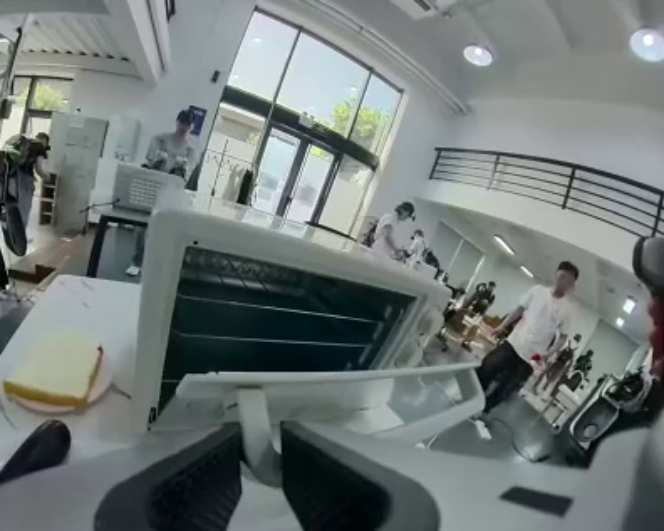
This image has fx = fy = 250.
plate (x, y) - (79, 409)
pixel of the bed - not in frame
